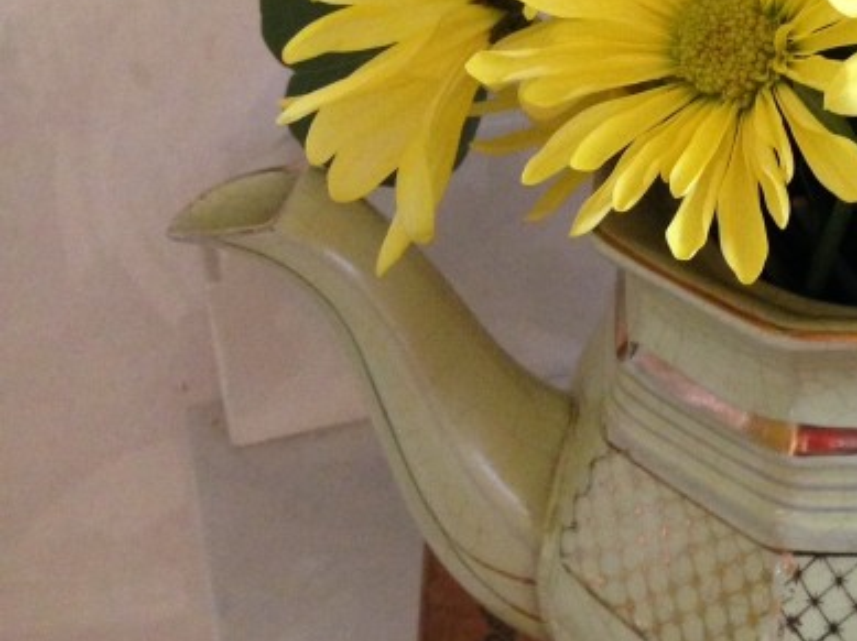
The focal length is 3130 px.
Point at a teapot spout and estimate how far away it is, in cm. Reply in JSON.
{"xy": [413, 379], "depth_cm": 58.0}
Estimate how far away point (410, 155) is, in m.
0.518
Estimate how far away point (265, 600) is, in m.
0.696
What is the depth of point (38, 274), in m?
0.711
